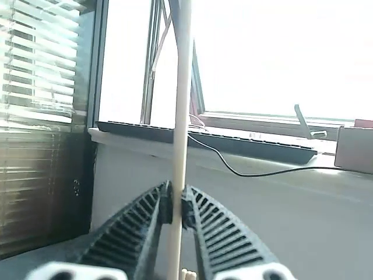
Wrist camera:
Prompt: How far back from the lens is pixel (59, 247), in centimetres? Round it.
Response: 62 centimetres

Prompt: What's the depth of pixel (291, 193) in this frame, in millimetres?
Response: 378 millimetres

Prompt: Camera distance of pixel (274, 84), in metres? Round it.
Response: 0.77 metres

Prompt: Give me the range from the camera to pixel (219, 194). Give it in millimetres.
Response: 454 millimetres

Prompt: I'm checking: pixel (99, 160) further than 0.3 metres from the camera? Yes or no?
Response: yes

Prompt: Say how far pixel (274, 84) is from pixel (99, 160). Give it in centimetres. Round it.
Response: 53 centimetres

